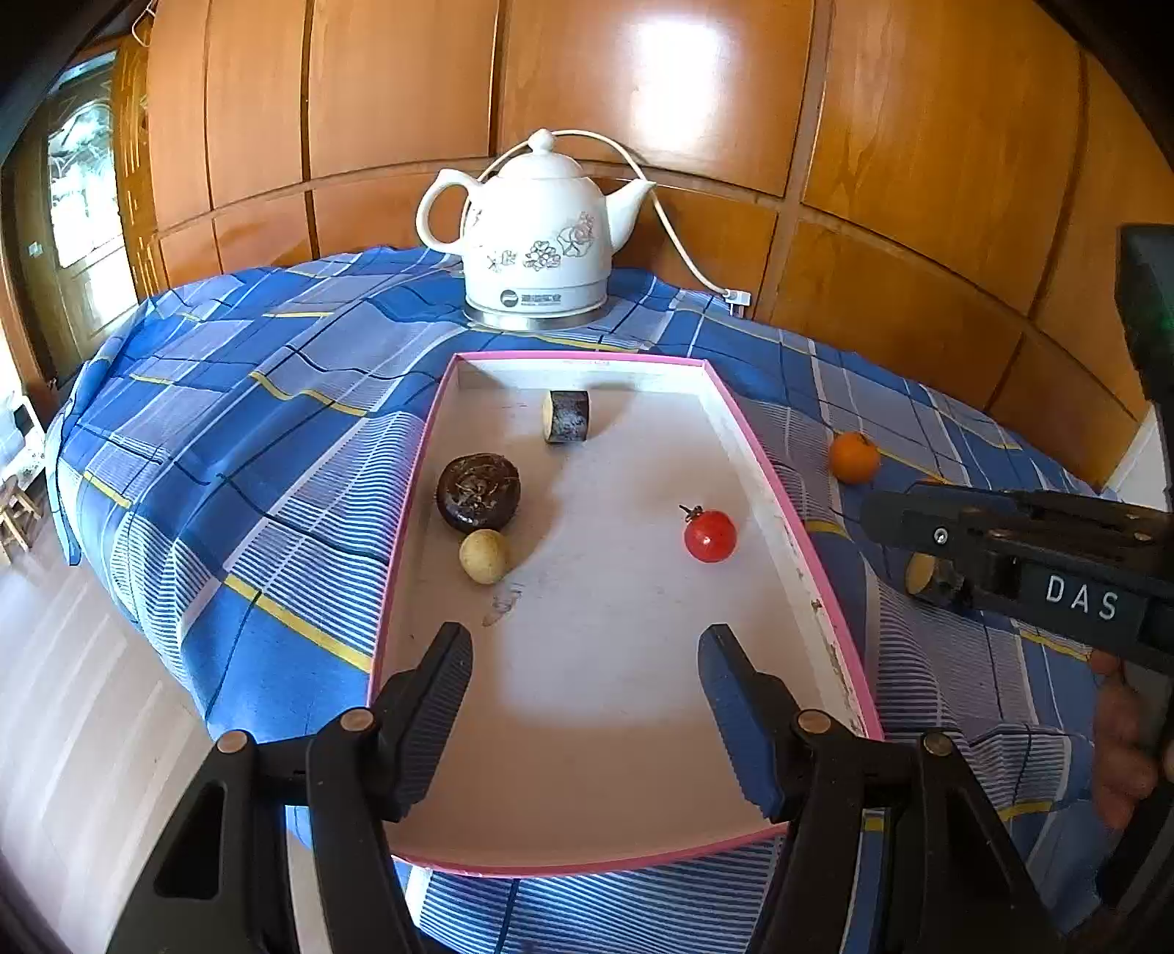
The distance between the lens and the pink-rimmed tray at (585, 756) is 15.3 cm.
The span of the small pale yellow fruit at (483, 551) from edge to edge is 2.2 cm.
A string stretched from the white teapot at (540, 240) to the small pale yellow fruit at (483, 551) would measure 29.7 cm.
